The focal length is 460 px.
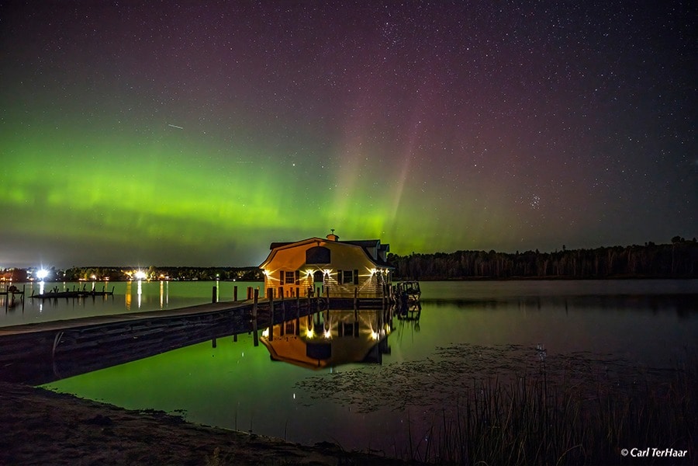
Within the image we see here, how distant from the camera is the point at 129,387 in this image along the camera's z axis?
14.0 meters

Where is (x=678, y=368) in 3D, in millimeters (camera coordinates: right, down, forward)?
(10954, 4503, 15406)

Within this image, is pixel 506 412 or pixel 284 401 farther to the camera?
pixel 284 401

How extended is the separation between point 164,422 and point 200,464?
10.4 feet

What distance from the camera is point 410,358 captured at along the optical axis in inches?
755

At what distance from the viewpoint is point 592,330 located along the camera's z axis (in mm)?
28656

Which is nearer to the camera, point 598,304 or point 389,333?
point 389,333

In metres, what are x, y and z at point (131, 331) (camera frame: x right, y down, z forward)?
(-10.06, 4.54, 21.41)

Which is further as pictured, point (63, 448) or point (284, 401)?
point (284, 401)

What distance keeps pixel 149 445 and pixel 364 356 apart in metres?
12.8

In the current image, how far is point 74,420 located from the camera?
29.3 feet

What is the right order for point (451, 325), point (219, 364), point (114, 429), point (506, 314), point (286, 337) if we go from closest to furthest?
point (114, 429), point (219, 364), point (286, 337), point (451, 325), point (506, 314)

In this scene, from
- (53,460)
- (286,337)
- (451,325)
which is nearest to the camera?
(53,460)

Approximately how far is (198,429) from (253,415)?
219 centimetres

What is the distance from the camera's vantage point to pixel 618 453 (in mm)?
7246

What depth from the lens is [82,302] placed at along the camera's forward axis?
211 feet

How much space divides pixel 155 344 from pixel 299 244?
21.4 metres

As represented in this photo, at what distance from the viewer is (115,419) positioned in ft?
31.2

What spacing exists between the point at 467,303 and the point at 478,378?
43.0 m

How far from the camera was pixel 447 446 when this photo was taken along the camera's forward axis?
7887mm

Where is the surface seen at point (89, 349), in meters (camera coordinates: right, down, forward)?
(-10.45, 4.70, 18.66)

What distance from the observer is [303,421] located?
10742mm

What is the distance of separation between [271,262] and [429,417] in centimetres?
3541
